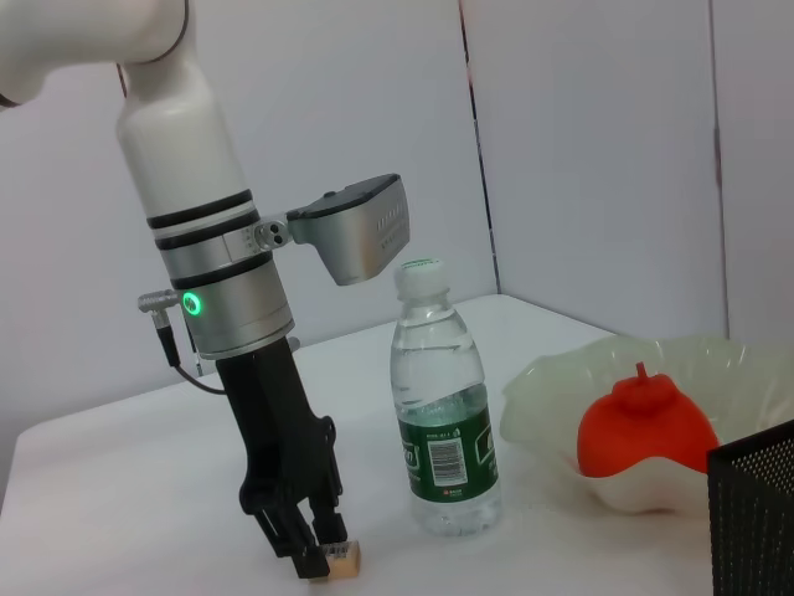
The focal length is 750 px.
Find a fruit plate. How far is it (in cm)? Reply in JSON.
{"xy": [740, 384], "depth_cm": 56.6}
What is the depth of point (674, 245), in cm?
67.7
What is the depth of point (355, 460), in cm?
62.2
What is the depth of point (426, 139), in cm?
93.4
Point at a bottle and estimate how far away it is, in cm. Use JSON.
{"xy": [439, 391], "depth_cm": 46.2}
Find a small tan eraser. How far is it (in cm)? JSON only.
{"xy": [343, 555], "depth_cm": 46.4}
